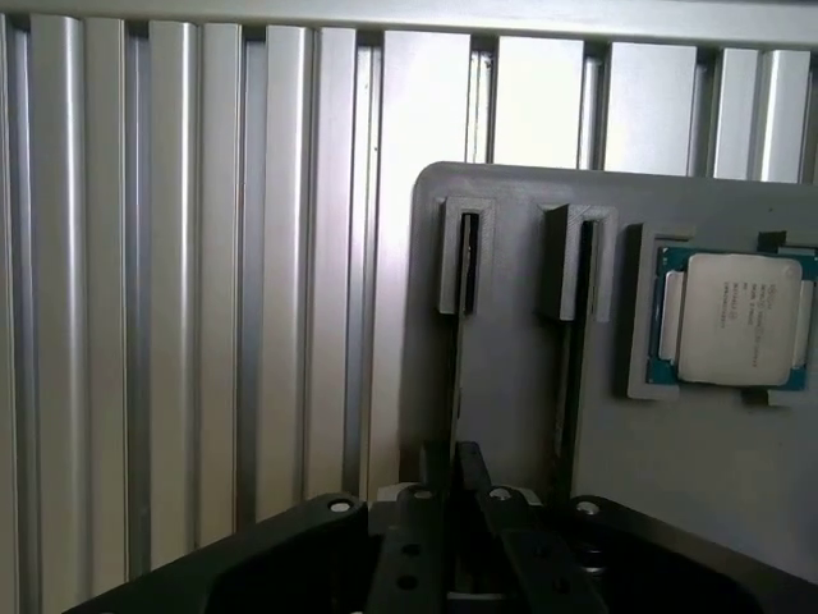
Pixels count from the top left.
What depth would a depth sensor at the camera report for the square silver-topped processor chip, in cm? Round it.

16

How wide is the square silver-topped processor chip where the fingers would close on it, in cm? Round it.

4

